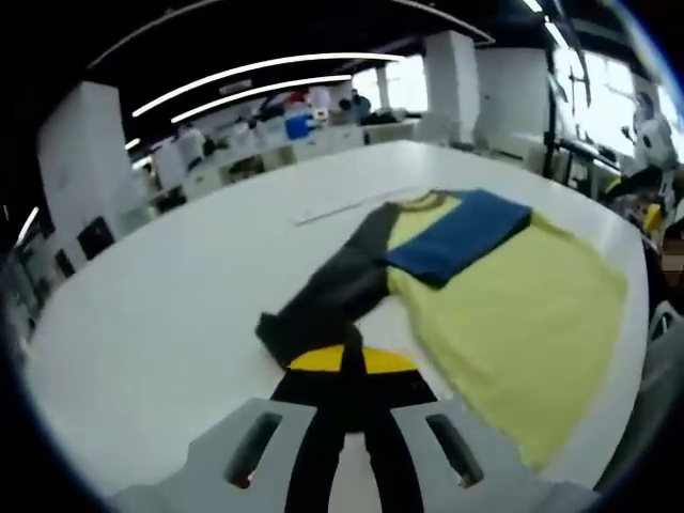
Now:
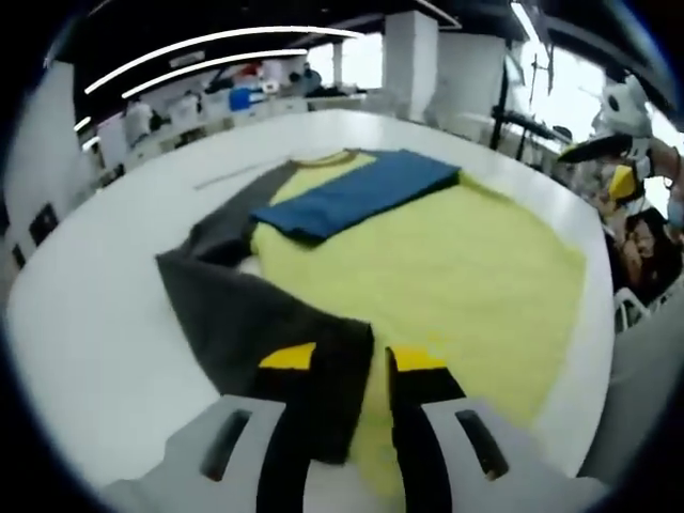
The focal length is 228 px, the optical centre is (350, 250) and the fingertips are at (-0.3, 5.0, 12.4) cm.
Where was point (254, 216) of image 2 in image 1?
[384, 260]
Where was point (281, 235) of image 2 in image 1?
[414, 278]
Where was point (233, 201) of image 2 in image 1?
[352, 245]
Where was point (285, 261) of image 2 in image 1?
[427, 302]
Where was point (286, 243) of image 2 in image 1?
[420, 285]
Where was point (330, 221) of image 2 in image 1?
[451, 265]
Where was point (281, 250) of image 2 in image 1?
[420, 292]
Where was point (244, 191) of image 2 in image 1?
[358, 235]
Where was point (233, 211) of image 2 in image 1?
[358, 254]
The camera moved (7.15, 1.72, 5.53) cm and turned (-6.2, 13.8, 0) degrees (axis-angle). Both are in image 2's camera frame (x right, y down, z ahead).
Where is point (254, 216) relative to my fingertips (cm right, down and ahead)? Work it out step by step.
In image 1: (384, 260)
Lens distortion: too large to triangulate
Estimated depth ≈ 21.6 cm
Right of the camera ≈ -9.8 cm
Down from the camera ≈ -3.5 cm
Offset = (right, down, depth) - fingertips = (-9.8, -3.5, 21.6) - (-0.3, 5.0, 12.4) = (-9.5, -8.5, 9.2) cm
If I closed now, would that point be between the fingertips? no
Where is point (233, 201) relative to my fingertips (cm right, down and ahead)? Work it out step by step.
In image 1: (352, 245)
Lens distortion: too large to triangulate
Estimated depth ≈ 25.0 cm
Right of the camera ≈ -14.5 cm
Down from the camera ≈ -6.1 cm
Offset = (right, down, depth) - fingertips = (-14.5, -6.1, 25.0) - (-0.3, 5.0, 12.4) = (-14.2, -11.1, 12.6) cm
If I closed now, would that point be between the fingertips? no
